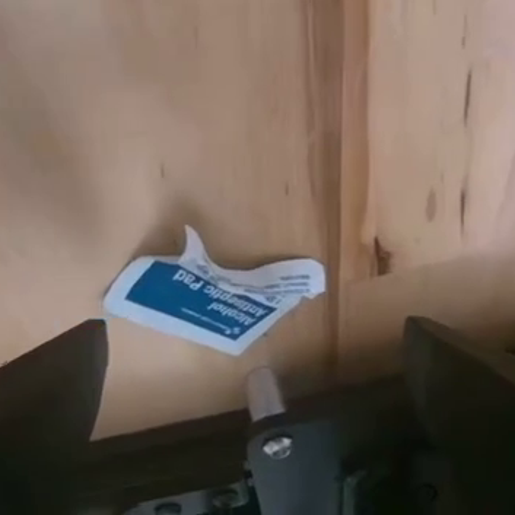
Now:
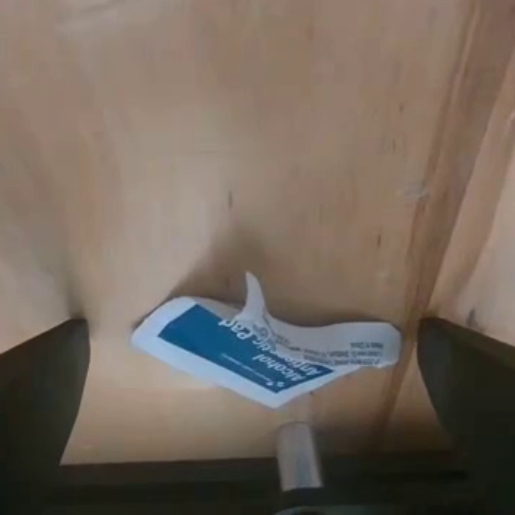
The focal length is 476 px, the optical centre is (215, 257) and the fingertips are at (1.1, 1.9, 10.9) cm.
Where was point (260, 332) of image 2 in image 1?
[204, 273]
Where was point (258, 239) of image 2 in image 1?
[192, 202]
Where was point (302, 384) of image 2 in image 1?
[255, 327]
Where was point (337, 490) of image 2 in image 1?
[297, 411]
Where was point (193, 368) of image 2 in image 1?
[160, 325]
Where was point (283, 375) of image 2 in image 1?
[237, 320]
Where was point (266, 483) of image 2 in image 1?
[242, 427]
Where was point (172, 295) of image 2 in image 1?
[130, 260]
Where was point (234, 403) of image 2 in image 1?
[202, 356]
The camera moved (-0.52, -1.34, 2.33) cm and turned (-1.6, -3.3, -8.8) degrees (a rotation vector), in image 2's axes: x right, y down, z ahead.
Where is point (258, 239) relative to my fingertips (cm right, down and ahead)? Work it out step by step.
Same point in image 1: (192, 202)
Lens distortion: small
Corrected for the turn = (192, 202) rotated by (1.6, 3.3, 8.8) degrees = (229, 188)
Shift in y = 188 - 239 = -51 px
Pixels from centre = 188 - 257 = -69 px
Depth = (focal length × move down - pixels from centre × move ahead) / shift = (476 × (-1.34) - (-69) × 2.33) / (-51) = (-637.84 - (-160.77)) / (-51) = -477.07 / (-51) = 9.4 cm
Right of the camera = (x - centre x) × depth / focal length = (258 - 215) × 9.4 / 476 = 0.8 cm
Down from the camera = (y - centre y) × depth / focal length = (239 - 257) × 9.4 / 476 = -0.4 cm
Offset = (right, down, depth) - fingertips = (0.8, -0.4, 9.4) - (1.1, 1.9, 10.9) = (-0.3, -2.3, -1.5) cm
Between the fingers? no
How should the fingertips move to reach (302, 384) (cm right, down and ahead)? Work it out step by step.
Same point in image 1: (255, 327)
Lens distortion: small
Corrected for the turn = (255, 327) rotated by (1.6, 3.3, 8.8) degrees = (272, 321)
Shift in y = 321 - 384 = -63 px
Pixels from centre = 321 - 257 = 64 px
Depth = (focal length × move down - pixels from centre × move ahead) / shift = (476 × (-1.34) - 64 × 2.33) / (-63) = (-637.84 - 149.12) / (-63) = -786.96 / (-63) = 12.5 cm
Right of the camera = (x - centre x) × depth / focal length = (302 - 215) × 12.5 / 476 = 2.3 cm
Down from the camera = (y - centre y) × depth / focal length = (384 - 257) × 12.5 / 476 = 3.3 cm
Offset = (right, down, depth) - fingertips = (2.3, 3.3, 12.5) - (1.1, 1.9, 10.9) = (1.2, 1.4, 1.6) cm
Between the fingers? no
